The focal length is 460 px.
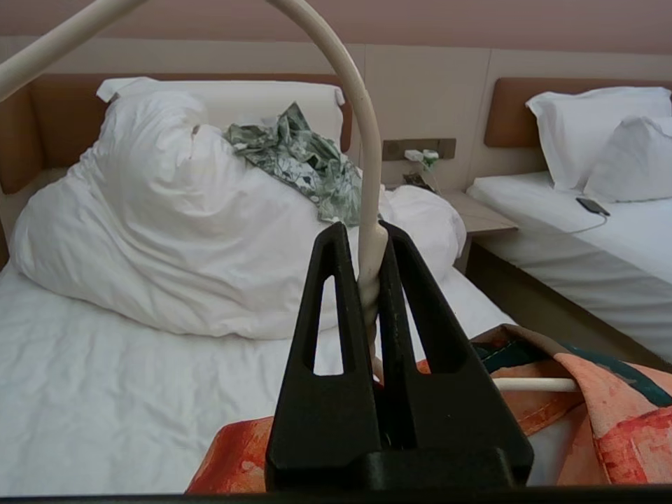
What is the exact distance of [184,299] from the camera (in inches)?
35.85

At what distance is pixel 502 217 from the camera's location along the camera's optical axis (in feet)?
6.02

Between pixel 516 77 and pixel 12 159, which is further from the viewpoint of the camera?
pixel 516 77

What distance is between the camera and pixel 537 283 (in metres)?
1.77

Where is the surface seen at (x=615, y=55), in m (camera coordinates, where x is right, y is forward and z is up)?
(1.268, 2.107, 0.891)

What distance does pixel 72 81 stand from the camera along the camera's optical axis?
1.37 metres

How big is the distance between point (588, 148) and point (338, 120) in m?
1.06

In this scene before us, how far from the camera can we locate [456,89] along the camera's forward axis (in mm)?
1905

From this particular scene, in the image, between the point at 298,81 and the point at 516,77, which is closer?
the point at 298,81

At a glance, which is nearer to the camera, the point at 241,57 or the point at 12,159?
the point at 12,159

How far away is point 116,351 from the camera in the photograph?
0.86 meters

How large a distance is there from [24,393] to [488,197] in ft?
5.70

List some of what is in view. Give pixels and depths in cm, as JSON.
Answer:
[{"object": "nightstand", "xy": [478, 213], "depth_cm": 185.9}, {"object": "bed", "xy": [48, 392], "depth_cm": 75.5}]

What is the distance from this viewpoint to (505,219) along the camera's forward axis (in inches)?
71.00

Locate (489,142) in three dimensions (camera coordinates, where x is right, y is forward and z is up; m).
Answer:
(0.679, 2.044, 0.484)

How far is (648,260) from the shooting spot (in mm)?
1378

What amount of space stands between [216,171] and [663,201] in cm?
181.4

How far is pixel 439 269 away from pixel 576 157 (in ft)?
3.69
